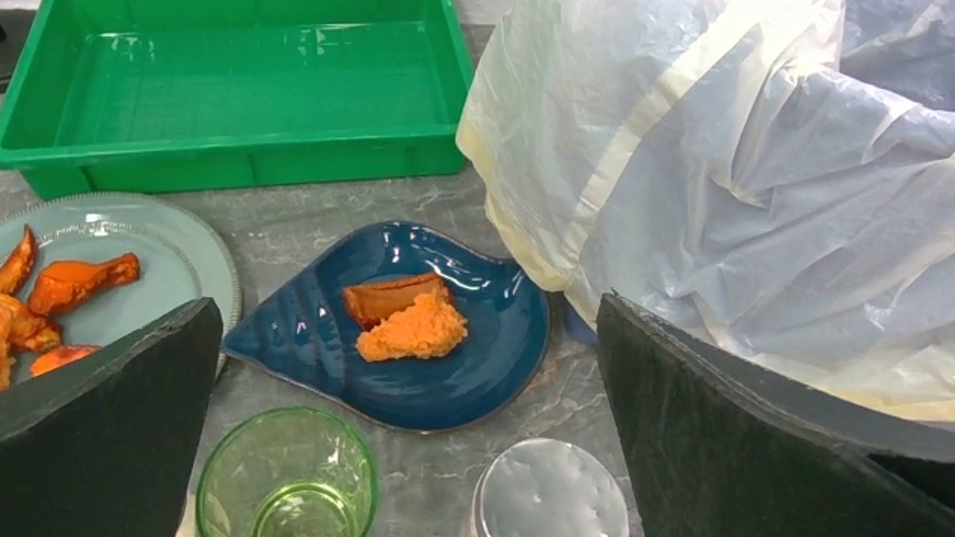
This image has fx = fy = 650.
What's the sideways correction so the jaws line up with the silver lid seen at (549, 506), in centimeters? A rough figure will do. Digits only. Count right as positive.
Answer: 5
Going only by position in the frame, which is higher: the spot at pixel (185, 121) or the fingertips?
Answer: the spot at pixel (185, 121)
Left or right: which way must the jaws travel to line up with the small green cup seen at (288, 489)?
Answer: left
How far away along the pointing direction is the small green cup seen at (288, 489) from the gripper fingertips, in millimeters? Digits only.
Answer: 44
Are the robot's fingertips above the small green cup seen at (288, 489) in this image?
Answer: yes
